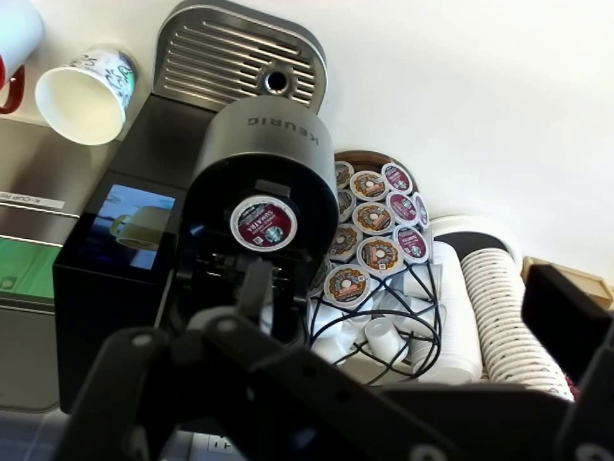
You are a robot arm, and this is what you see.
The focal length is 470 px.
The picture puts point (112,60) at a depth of 518 millimeters.
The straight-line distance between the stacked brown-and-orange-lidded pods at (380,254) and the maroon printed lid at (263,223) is 186 millimeters.
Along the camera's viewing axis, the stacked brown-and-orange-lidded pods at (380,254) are 497 millimeters out.
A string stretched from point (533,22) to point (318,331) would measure 425 millimeters.
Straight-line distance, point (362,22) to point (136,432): 542 millimeters.
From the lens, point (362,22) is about 539 millimeters away.
